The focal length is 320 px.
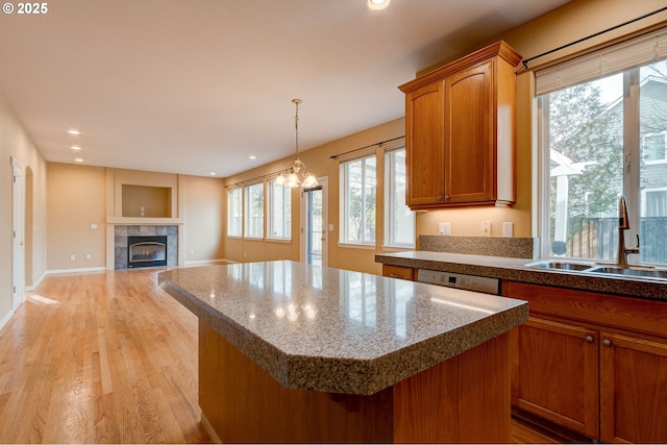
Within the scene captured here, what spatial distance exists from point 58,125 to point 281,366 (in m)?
5.59

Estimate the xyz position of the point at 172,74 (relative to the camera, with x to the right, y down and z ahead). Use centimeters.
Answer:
(-148, -136, 299)

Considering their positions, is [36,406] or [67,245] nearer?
[36,406]

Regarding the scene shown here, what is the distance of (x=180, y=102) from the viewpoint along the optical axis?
3.68 metres

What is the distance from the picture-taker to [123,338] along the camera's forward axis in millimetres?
3236

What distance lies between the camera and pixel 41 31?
233 centimetres

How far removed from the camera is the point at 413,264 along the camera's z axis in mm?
2348

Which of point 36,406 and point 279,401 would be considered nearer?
point 279,401

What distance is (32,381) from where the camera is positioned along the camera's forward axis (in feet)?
7.67

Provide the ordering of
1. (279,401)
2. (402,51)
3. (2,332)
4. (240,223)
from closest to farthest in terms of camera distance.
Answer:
(279,401) → (402,51) → (2,332) → (240,223)

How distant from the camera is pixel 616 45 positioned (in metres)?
1.92

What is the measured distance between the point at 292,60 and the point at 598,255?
2.67m

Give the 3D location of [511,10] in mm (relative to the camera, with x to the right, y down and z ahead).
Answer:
(1165, -1387, 2129)

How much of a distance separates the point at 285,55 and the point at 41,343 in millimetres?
3484

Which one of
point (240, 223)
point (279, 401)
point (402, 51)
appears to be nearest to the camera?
point (279, 401)

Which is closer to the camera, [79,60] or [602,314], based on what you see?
[602,314]

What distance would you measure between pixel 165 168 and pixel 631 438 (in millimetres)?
8694

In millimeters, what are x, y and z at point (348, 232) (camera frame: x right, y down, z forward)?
(240, 166, 5160)

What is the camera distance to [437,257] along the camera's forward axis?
238 cm

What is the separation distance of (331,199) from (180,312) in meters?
2.73

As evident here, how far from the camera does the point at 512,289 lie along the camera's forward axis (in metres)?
1.83

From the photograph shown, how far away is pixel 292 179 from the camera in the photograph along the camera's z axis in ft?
10.1

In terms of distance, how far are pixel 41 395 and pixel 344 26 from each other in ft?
10.6
